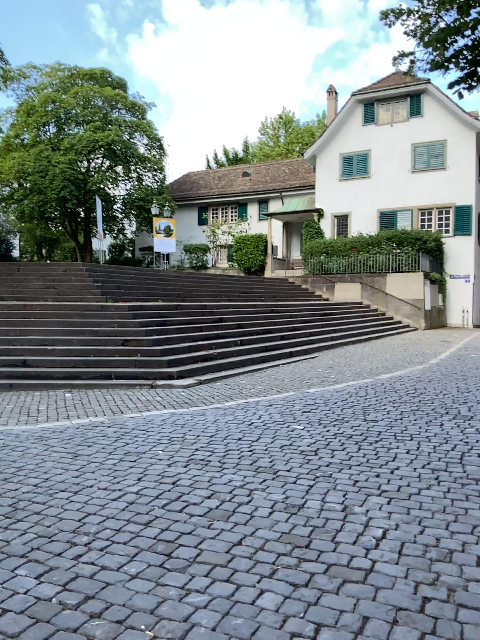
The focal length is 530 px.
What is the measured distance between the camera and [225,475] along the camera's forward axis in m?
4.22

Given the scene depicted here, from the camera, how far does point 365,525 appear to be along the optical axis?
3.24 metres

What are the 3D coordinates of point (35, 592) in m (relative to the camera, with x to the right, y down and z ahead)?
(-0.99, 1.32, 2.55)

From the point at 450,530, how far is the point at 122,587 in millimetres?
1889

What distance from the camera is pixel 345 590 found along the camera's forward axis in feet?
8.34

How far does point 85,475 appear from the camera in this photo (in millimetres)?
4234

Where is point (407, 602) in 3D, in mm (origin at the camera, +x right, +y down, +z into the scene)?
(765, 1306, 2434)

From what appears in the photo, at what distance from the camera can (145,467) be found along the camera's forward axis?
4.43 metres

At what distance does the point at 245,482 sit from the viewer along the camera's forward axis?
4023 mm

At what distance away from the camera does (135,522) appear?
3312 millimetres

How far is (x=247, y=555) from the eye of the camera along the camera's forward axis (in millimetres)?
2883

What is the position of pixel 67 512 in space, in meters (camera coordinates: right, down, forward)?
(-1.14, 1.28, 3.49)

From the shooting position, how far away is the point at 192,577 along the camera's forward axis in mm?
2662

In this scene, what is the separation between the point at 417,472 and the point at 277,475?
1086 millimetres
